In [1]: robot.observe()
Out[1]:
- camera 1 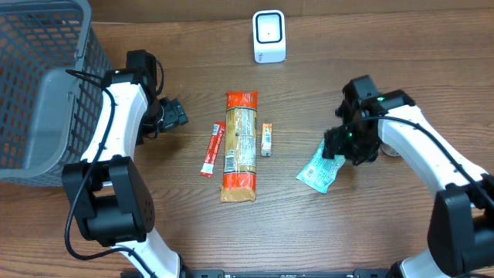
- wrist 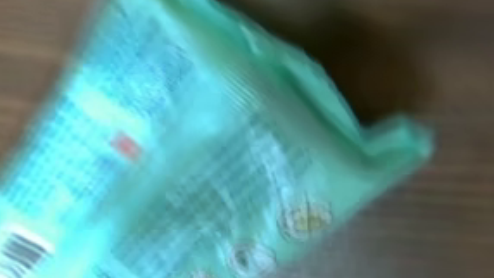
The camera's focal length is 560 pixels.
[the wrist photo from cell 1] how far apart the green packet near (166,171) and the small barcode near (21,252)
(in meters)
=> 0.051 meters
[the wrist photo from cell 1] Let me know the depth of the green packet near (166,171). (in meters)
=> 0.128 meters
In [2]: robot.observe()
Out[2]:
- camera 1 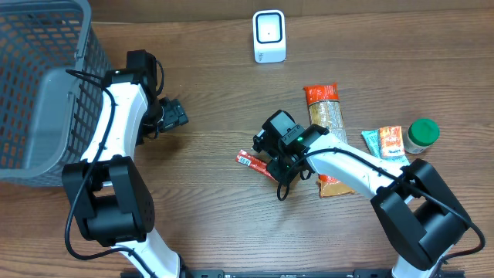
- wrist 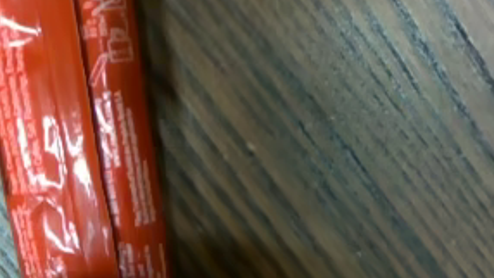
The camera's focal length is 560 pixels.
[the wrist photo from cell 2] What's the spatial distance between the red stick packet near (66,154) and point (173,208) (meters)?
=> 0.026 meters
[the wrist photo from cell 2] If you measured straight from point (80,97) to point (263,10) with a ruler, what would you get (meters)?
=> 0.036 meters
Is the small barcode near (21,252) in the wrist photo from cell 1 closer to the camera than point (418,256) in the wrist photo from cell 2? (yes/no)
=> no
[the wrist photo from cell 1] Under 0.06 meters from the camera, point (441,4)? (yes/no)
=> no
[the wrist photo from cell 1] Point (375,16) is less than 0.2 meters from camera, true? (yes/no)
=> yes
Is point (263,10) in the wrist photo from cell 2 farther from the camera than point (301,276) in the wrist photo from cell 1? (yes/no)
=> no
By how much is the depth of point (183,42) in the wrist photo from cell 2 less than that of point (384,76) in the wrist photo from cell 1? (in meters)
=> 0.039 meters
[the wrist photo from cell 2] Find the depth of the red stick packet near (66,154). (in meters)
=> 0.087 meters
